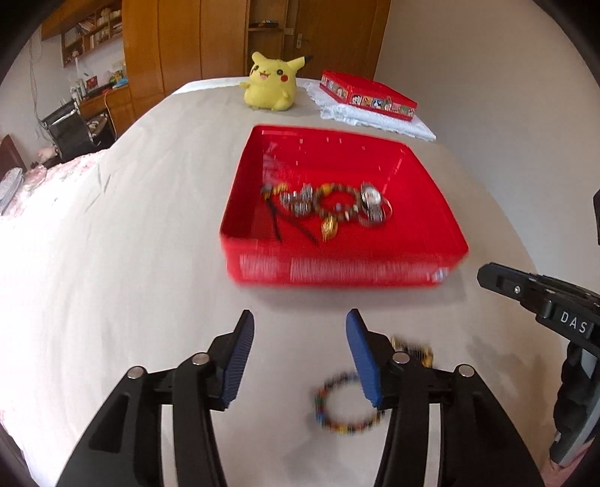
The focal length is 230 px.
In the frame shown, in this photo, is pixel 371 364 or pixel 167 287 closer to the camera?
pixel 371 364

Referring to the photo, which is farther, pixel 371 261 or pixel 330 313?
pixel 330 313

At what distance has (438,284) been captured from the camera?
0.252 meters

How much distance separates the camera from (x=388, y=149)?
1.096ft

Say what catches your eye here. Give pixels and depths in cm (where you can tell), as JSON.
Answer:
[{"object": "black cord", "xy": [272, 209]}, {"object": "beaded bracelet", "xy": [335, 201]}, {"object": "multicoloured bead bracelet", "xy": [337, 408]}, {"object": "watch", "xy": [371, 196], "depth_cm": 29.4}, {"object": "red tray", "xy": [442, 209], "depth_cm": 24.5}, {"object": "white cloth", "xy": [375, 118], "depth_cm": 49.3}]

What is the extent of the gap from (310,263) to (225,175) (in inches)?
8.56

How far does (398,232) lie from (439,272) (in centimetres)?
9.2

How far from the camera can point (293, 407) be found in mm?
165

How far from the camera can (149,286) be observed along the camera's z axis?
21.0 centimetres

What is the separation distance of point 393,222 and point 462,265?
0.407 ft

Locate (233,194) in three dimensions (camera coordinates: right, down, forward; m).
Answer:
(-0.064, -0.059, 0.211)

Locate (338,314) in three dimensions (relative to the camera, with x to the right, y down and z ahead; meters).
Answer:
(0.038, 0.059, 0.219)

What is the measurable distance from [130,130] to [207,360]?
0.668 meters

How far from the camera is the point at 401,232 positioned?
295 mm

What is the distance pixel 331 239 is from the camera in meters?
0.273

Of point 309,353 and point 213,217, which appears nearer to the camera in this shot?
point 309,353

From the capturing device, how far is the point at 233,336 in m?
0.090

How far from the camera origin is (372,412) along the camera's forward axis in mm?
166
